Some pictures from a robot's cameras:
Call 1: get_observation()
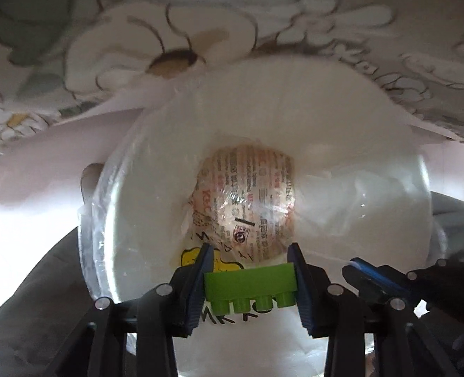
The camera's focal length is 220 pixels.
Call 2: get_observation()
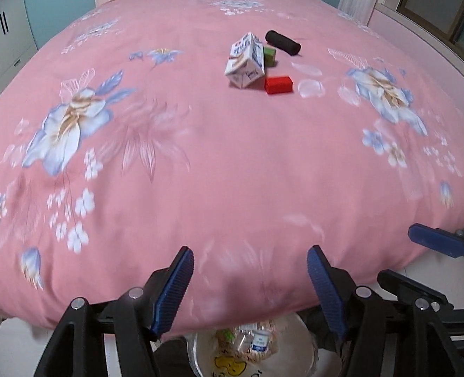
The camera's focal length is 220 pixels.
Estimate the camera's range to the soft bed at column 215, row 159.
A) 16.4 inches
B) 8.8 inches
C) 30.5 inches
B) 8.8 inches
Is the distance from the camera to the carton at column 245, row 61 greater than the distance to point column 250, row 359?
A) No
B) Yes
A) No
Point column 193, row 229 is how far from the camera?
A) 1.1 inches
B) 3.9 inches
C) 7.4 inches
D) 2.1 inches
C) 7.4 inches
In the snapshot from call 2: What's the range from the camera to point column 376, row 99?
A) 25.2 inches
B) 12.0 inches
B) 12.0 inches
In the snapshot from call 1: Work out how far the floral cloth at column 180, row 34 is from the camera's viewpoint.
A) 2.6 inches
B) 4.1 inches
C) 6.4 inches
A) 2.6 inches
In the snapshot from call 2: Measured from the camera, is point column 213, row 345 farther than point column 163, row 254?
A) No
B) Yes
B) Yes
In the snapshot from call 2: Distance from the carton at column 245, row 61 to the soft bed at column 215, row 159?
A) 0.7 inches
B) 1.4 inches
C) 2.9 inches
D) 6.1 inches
D) 6.1 inches
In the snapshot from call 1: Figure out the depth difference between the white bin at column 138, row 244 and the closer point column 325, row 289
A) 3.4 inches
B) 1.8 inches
B) 1.8 inches
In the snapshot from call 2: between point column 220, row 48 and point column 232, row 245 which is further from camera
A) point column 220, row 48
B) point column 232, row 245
A) point column 220, row 48
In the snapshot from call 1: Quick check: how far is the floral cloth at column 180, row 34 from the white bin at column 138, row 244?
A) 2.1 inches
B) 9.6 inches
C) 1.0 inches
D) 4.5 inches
D) 4.5 inches
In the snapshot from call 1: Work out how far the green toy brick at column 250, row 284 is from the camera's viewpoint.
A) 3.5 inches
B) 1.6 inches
A) 3.5 inches
